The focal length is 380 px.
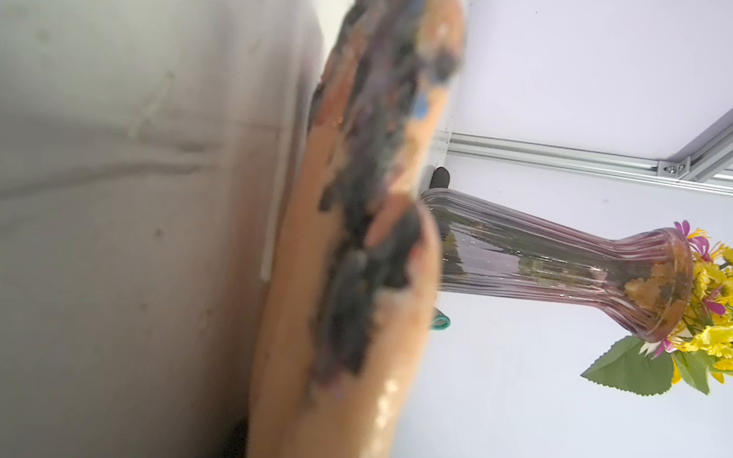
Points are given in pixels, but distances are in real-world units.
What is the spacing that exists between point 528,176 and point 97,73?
842mm

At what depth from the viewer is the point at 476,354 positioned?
717 millimetres

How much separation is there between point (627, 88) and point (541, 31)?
16.7cm

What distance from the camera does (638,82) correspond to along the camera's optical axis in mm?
602

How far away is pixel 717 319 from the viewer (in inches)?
14.05

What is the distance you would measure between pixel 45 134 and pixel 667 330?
1.419 ft

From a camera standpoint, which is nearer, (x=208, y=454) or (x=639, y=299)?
(x=208, y=454)

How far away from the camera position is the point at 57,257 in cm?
3.5

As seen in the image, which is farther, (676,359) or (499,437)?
(499,437)

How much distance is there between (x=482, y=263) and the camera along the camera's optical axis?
41.0 cm

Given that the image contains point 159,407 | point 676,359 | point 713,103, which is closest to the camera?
point 159,407

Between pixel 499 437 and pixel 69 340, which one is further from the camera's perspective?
pixel 499 437

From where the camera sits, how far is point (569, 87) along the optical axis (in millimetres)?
635

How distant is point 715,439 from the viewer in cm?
67.4

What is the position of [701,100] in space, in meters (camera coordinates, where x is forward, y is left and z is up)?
(0.611, -0.451, 0.167)

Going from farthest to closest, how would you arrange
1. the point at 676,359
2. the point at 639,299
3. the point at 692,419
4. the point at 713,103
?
the point at 692,419, the point at 713,103, the point at 676,359, the point at 639,299

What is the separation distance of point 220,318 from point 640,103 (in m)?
0.735

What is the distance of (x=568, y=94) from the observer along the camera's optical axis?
0.649 m

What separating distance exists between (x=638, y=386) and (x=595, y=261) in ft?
0.483

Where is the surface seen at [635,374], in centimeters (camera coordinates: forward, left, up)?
(43.7, -26.4, -13.8)

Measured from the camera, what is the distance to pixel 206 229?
5.9 cm

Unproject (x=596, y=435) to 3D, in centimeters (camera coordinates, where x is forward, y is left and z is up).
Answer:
(68.0, -35.7, -30.9)

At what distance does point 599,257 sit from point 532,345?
383 millimetres
